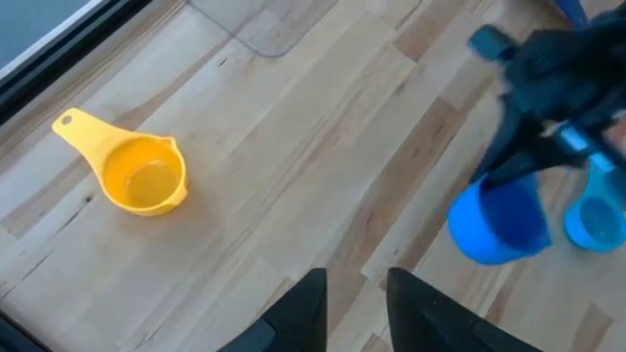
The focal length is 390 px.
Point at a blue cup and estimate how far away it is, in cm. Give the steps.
Position in the image: (498, 221)
Edge pixels: (449, 231), (541, 207)
Size in the image = √((541 − 449)² + (231 − 207)²) = 95 px
Real size ≈ 7.9 cm
Depth = focal length × real size ÷ size in the image = 390 × 7.9 ÷ 95 = 32.4 cm
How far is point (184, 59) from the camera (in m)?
0.420
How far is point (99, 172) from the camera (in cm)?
33.7
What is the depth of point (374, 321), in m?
0.382
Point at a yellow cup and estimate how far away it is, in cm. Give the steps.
Position in the image: (135, 160)
Edge pixels: (108, 196), (128, 131)
Size in the image = √((128 − 108)² + (196 − 131)²) = 68 px
Real size ≈ 6.1 cm
Depth = focal length × real size ÷ size in the image = 390 × 6.1 ÷ 68 = 35.0 cm
